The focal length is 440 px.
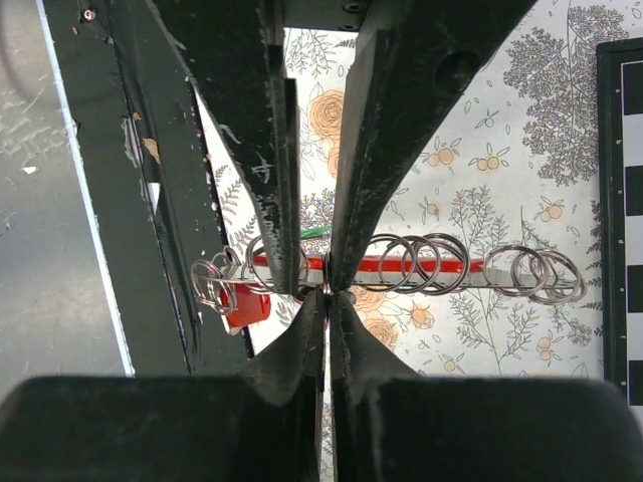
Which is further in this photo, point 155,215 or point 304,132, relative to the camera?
point 155,215

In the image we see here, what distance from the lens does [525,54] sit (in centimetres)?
32.7

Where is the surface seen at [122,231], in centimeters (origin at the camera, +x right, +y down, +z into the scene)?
(-18.5, -0.9, 40.6)

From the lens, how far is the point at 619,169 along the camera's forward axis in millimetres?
304

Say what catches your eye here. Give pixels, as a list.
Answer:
- red tag (247, 303)
- thin metal keyring (327, 285)

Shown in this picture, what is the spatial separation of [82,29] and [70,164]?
0.398 feet

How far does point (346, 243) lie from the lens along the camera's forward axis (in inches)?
4.51

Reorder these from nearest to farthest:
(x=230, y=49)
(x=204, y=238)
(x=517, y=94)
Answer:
1. (x=230, y=49)
2. (x=517, y=94)
3. (x=204, y=238)

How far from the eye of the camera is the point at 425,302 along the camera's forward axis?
36.0cm

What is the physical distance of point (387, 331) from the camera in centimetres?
36.9

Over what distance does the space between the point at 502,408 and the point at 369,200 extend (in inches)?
2.91

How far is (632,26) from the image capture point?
1.020 ft

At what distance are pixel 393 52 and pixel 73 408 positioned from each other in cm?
6.8

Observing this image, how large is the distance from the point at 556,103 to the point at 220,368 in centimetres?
35.8

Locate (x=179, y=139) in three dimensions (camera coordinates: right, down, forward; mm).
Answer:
(-126, -90, 388)

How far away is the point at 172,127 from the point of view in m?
0.388

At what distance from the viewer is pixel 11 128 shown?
16.53 inches

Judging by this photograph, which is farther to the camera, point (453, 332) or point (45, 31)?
point (45, 31)
